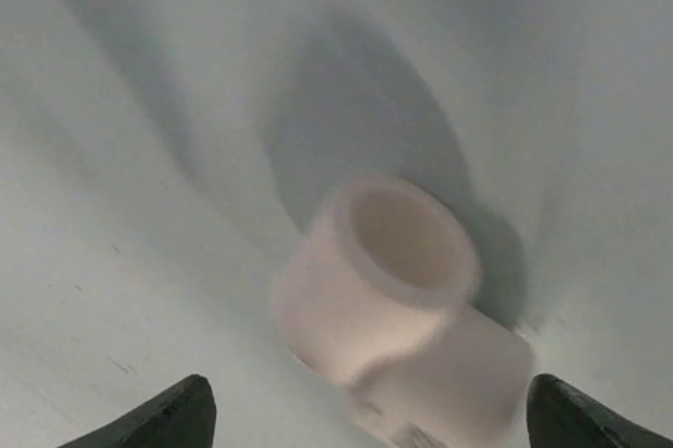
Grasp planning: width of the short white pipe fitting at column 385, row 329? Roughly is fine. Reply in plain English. The breadth of the short white pipe fitting at column 385, row 329 is about 4 centimeters.
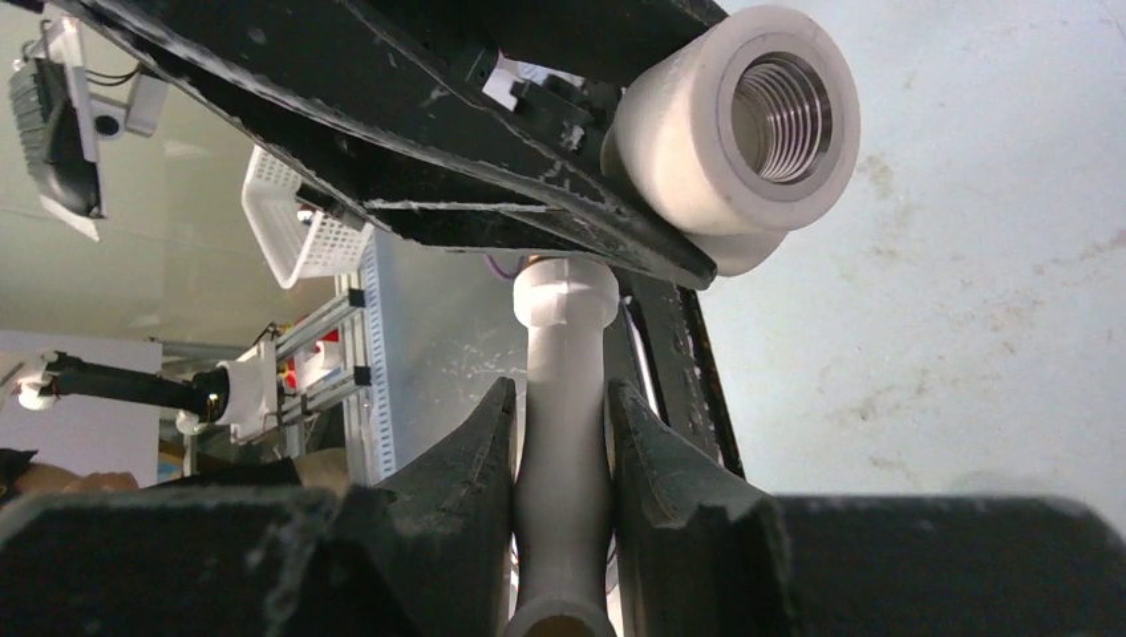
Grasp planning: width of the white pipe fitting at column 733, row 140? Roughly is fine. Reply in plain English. The breadth of the white pipe fitting at column 733, row 140 is about 4 centimeters.
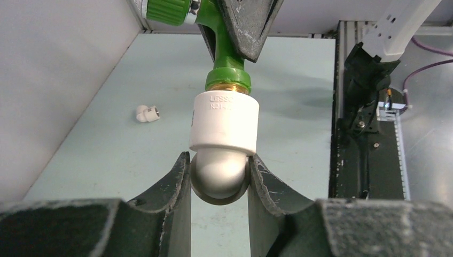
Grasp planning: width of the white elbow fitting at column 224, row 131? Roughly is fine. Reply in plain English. The breadth of the white elbow fitting at column 224, row 131 is about 3 centimeters.
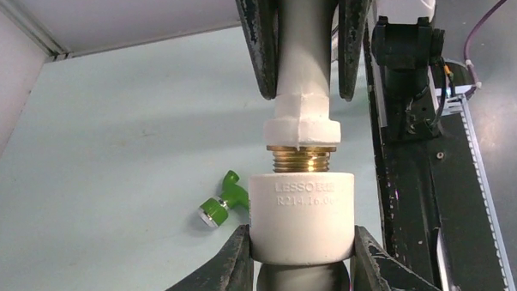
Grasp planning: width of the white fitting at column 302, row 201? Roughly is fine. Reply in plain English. The breadth of the white fitting at column 302, row 201 is about 3 centimeters.
